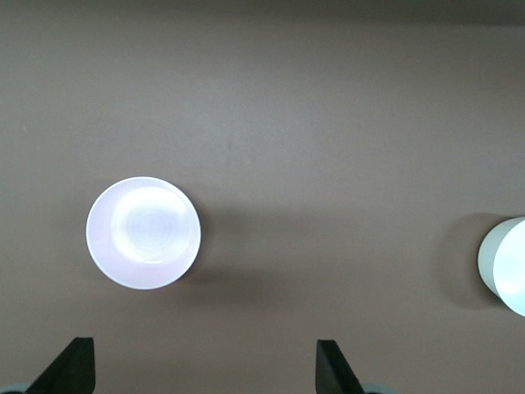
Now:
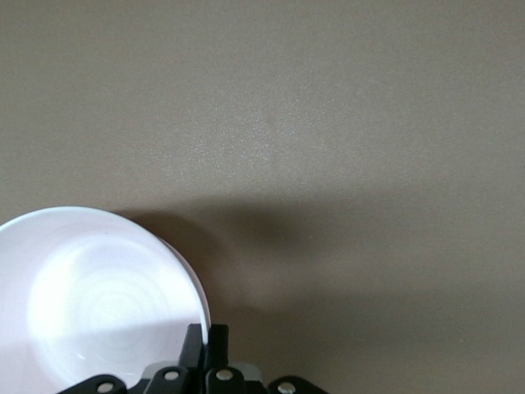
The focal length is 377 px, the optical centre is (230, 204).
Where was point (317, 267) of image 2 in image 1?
[238, 212]
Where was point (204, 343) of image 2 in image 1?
on the gripper
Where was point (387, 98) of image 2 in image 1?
[280, 146]
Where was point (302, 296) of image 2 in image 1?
[230, 223]
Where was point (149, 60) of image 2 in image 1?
[183, 109]
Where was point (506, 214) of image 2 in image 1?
[318, 203]
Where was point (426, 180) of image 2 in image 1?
[289, 184]
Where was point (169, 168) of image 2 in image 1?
[183, 158]
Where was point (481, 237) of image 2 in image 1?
[307, 211]
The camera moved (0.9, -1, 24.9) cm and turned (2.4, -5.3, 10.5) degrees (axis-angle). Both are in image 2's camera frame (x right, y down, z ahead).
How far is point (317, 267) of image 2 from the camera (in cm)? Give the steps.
Match in image 1: (238, 212)
Lens distortion: small
With the camera's turn undone = (238, 212) rotated by (-2.4, 5.3, -10.5) degrees = (276, 223)
Shift in y = 223 - 267 = -44 px
Pixels from centre = 223 - 204 = 19 px
Depth = (focal length · move down - pixels from centre · move ahead) / shift = (377 · (-1) - 19 · 24.9) / (-44) = (-377 - 473.1) / (-44) = -850.1 / (-44) = 19.3 cm
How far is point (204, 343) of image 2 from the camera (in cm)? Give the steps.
Match in image 1: it moves with the camera, so can't triangulate
Estimated depth ≈ 14.3 cm
